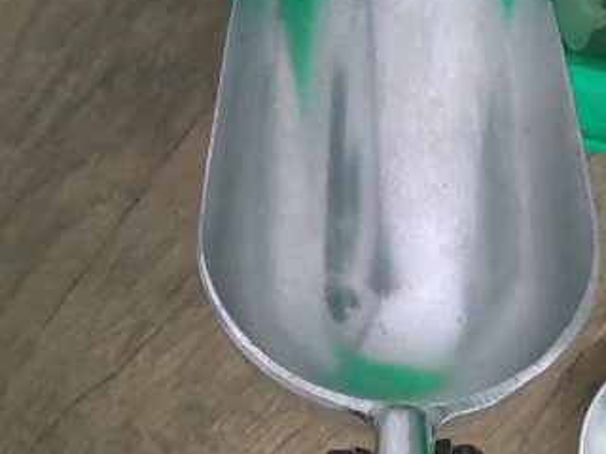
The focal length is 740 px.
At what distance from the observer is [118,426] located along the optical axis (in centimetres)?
29.3

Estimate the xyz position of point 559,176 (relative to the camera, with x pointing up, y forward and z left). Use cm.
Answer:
(0.8, 11.1, -4.0)

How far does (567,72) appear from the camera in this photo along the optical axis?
121 millimetres

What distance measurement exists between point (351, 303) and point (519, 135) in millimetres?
40

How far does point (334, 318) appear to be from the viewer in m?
0.104

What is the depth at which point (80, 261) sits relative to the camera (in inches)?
11.17

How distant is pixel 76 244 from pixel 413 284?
0.661 feet

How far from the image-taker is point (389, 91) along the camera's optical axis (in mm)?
123

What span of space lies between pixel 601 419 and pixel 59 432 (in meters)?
0.203

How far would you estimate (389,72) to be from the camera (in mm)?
124

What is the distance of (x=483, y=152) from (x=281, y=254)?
0.119ft

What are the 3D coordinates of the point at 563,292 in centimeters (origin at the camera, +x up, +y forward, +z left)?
(-0.9, 10.1, -3.7)

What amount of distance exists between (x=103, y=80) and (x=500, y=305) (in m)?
0.200

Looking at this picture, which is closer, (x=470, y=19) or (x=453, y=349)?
(x=453, y=349)

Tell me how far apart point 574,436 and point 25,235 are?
0.688 ft

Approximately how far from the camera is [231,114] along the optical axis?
0.399ft

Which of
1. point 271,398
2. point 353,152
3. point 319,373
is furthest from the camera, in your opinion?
point 271,398

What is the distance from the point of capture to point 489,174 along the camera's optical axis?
0.375 ft

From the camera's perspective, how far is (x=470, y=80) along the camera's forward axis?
0.123 meters

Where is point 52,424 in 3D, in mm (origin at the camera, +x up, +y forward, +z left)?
(-76, 301, 96)

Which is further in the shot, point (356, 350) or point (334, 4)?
point (334, 4)

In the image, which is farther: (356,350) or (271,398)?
(271,398)

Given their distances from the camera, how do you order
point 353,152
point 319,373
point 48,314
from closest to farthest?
point 319,373
point 353,152
point 48,314
